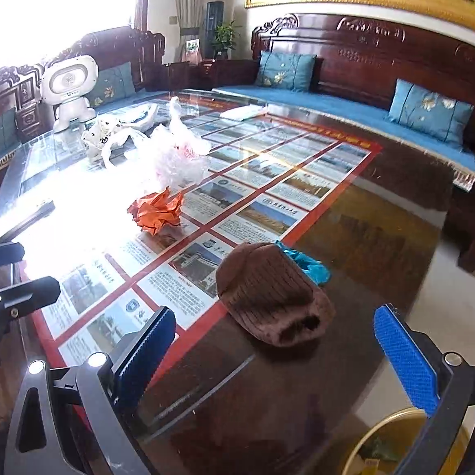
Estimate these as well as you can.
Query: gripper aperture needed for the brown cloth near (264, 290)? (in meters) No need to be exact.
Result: I'd say 0.06 m.
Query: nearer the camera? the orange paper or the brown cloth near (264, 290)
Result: Looks like the brown cloth.
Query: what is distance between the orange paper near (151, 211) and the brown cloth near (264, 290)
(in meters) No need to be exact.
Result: I'd say 0.15 m.
